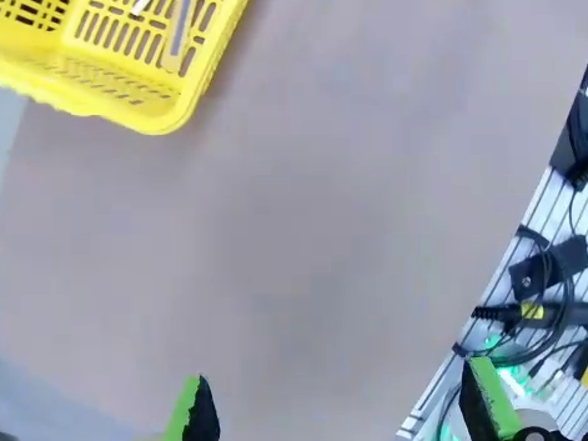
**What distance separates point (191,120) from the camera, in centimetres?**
47.2 centimetres

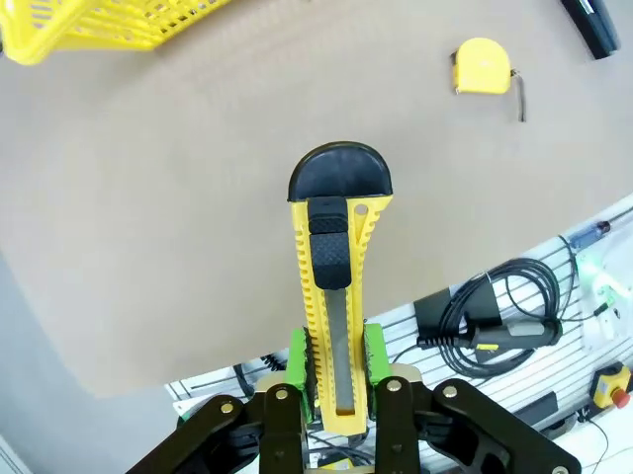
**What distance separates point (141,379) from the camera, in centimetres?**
47.5 centimetres

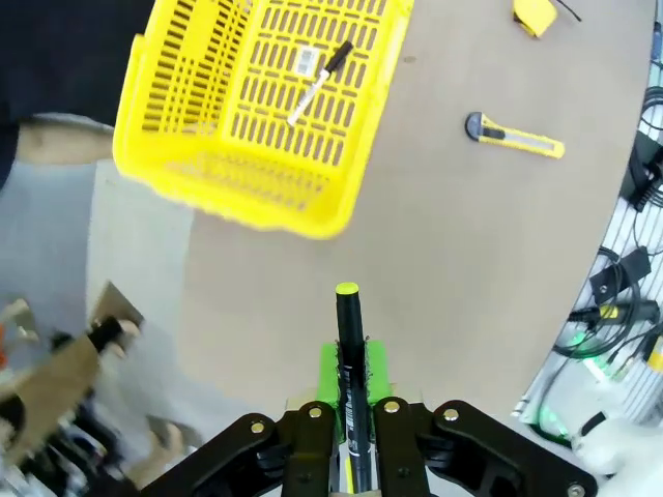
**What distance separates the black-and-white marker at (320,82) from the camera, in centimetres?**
45.4 centimetres

